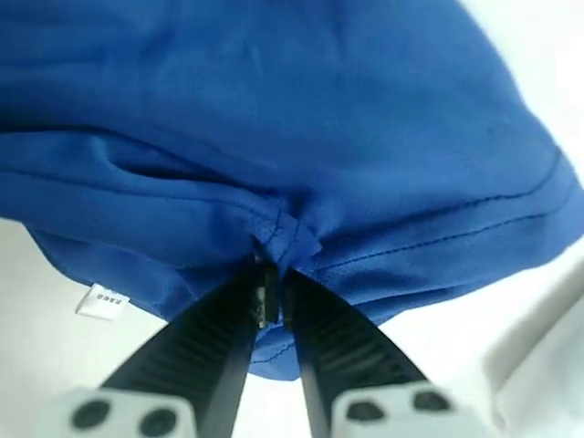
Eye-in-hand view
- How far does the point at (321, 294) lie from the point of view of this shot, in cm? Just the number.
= 11.6
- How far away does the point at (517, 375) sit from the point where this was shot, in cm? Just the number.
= 16.1
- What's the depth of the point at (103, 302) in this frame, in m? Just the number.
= 0.141
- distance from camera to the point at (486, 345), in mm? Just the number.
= 164
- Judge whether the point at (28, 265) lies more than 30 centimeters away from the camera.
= no
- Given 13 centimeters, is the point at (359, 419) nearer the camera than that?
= yes
